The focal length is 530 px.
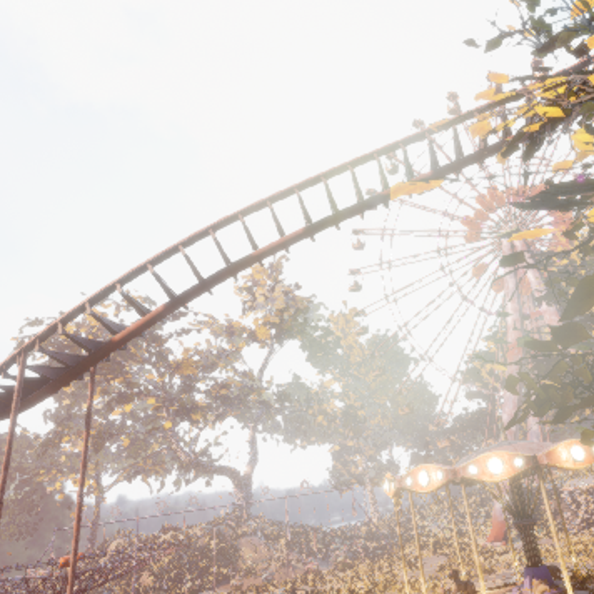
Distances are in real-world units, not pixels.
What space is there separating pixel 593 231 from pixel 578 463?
11.8 metres

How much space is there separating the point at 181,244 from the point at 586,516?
42.0 meters

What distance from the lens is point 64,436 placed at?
187ft

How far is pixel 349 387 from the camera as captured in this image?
263 ft

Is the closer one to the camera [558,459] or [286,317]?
[558,459]

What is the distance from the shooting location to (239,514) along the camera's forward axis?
63498mm

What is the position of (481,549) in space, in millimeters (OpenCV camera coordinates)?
(14164, 18459, 41910)

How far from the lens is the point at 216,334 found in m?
62.9

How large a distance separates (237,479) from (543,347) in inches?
2571

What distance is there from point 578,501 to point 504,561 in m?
14.9

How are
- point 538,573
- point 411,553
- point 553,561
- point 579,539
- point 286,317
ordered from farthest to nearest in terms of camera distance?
point 286,317 → point 411,553 → point 579,539 → point 553,561 → point 538,573

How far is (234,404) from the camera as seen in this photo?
63446 millimetres

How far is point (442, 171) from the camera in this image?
16.3 metres

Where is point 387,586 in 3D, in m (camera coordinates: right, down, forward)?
(5.02, 14.56, 29.89)

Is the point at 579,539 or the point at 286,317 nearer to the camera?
the point at 579,539

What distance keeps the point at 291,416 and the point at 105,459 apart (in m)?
23.9

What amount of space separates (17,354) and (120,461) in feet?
213

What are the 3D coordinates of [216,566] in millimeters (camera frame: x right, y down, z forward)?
(-6542, 23176, 53311)

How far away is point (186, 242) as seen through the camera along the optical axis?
51.7 ft

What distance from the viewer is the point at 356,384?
8159 centimetres

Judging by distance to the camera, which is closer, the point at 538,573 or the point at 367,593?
the point at 538,573

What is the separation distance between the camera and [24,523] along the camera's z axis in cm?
8190

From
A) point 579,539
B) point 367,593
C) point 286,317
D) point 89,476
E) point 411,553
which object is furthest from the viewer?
point 89,476
